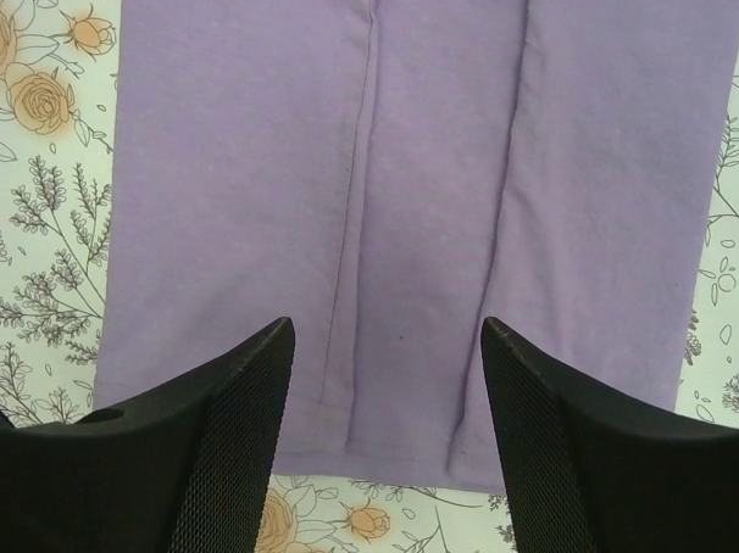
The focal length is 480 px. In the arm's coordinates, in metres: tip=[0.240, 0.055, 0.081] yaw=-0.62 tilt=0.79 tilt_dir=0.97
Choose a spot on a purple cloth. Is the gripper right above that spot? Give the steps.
Purple cloth: pixel (385, 157)
Spot straight below the gripper: (390, 294)
Offset right in the picture ≈ -0.002 m
Offset up in the picture ≈ 0.061 m
Picture right, in the arm's axes = (cos(yaw), sin(yaw)) = (cos(-0.62), sin(-0.62)) = (0.814, -0.581)
Picture up, in the arm's axes = (-sin(yaw), cos(yaw)) = (0.581, 0.814)
Move = offset right * picture right + offset up * picture up = -0.002 * (0.814, -0.581) + 0.061 * (0.581, 0.814) = (0.034, 0.051) m
Target = tip + move = (0.240, 0.055) + (0.034, 0.051) = (0.274, 0.106) m
Distance to move = sqrt(0.034^2 + 0.051^2) = 0.061 m
Lined up (within 0.02 m)? 0.061 >= 0.02, so no
